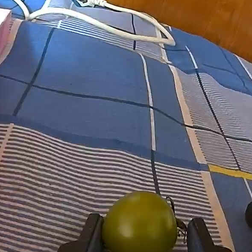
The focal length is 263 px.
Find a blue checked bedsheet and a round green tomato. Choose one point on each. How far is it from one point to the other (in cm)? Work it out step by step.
Blue checked bedsheet: pixel (78, 129), depth ~ 16.6 cm
Round green tomato: pixel (140, 227), depth ~ 10.2 cm
Gap in the image plane ~ 6.1 cm
Depth gap = 16.6 - 10.2 = 6.4 cm
Total distance = sqrt(gap in the image plane**2 + depth gap**2) = sqrt(6.1**2 + 6.4**2) = 8.8 cm
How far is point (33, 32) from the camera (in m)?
0.211
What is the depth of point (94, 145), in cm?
16.1
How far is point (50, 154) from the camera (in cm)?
14.2
